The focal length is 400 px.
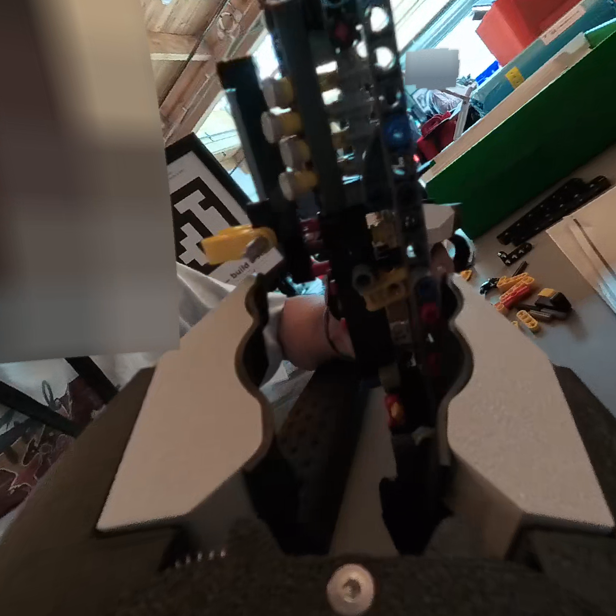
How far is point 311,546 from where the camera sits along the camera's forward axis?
25.1 centimetres

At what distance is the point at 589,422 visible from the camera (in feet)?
0.23

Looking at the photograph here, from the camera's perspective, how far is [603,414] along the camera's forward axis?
0.233 feet

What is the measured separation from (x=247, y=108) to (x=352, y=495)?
25.9 cm

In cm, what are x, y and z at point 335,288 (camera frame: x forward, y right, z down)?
(13.5, 1.1, -0.6)

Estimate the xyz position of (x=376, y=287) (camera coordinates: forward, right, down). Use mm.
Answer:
(127, 24, -6)

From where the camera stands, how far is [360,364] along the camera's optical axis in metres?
0.15

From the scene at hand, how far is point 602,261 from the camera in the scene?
0.874ft

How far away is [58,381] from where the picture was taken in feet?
1.25

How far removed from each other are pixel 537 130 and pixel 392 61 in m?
0.45

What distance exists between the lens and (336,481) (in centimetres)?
29.6

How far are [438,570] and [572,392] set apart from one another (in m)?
0.05

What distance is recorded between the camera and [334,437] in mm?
330

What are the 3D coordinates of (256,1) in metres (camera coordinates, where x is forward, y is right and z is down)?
(4.809, -0.528, -3.508)

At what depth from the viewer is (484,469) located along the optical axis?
0.06 m

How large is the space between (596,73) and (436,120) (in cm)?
301.7

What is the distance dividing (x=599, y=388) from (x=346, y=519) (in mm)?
180
